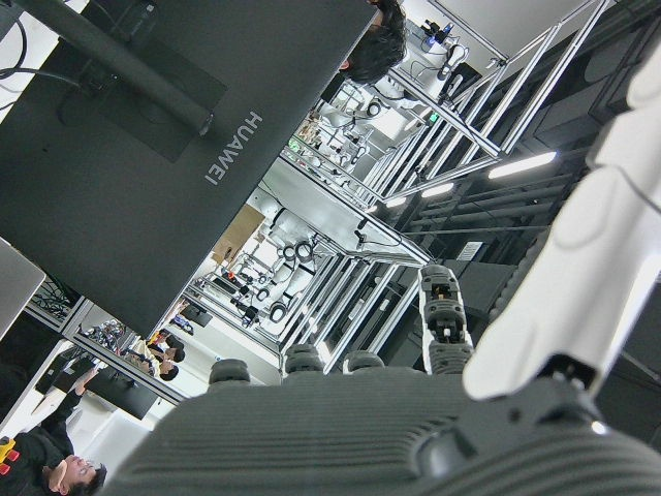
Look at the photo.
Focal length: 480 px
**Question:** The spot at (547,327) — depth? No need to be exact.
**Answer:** 0.08 m

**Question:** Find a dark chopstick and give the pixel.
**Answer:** I can't find the dark chopstick in this picture.

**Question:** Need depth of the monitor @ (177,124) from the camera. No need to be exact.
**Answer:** 0.61 m

